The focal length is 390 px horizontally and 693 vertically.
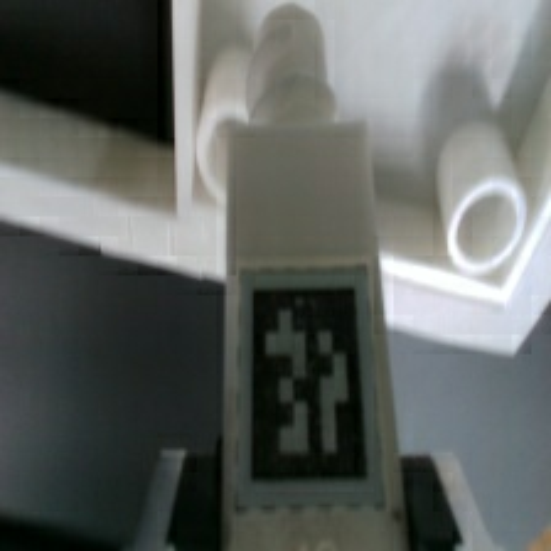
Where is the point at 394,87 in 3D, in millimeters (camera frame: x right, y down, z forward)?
(53, -47, 178)

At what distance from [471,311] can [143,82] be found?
0.575 ft

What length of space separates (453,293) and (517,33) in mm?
71

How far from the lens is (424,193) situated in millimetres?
201

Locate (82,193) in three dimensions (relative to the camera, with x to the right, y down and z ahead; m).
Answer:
(-0.091, -0.020, 0.180)

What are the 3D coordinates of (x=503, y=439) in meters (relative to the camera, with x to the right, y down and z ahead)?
(0.176, 0.074, 0.307)

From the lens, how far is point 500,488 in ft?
1.123

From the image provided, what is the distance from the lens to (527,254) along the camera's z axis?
0.180 meters

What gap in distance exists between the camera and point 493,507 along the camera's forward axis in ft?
1.175

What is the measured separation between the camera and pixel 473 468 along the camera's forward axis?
12.96 inches

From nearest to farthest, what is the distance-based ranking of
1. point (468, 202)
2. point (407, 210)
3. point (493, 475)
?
1. point (468, 202)
2. point (407, 210)
3. point (493, 475)

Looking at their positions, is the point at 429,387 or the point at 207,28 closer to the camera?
the point at 207,28

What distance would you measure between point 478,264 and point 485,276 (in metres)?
0.016

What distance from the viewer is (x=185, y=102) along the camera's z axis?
0.161 metres

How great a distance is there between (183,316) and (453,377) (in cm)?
19.0

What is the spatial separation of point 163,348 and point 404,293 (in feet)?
0.548

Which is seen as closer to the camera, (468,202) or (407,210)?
(468,202)

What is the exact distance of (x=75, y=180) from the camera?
0.180 m

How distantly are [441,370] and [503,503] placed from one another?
0.146 meters

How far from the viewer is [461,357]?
0.871 feet

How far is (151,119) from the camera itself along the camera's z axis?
7.67 inches

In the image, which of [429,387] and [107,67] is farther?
[429,387]

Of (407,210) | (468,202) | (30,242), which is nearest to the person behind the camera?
(468,202)
